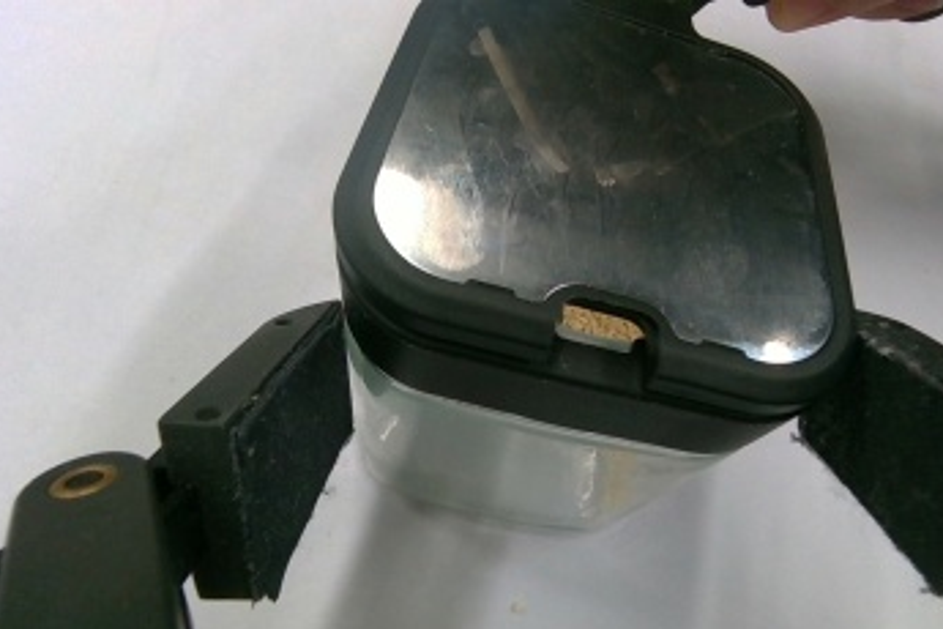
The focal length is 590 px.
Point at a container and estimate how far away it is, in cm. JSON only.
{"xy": [591, 242], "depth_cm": 7.7}
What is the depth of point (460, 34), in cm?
9.0
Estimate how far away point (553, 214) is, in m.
0.078
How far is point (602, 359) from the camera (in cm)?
7.5
